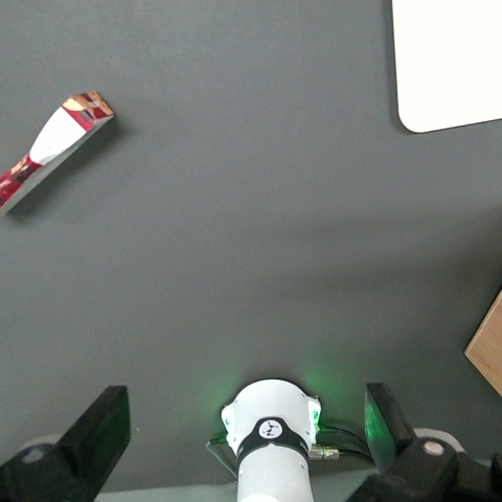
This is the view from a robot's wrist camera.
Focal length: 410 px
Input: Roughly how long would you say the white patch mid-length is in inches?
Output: 3.0 inches
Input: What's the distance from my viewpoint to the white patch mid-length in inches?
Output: 19.8 inches
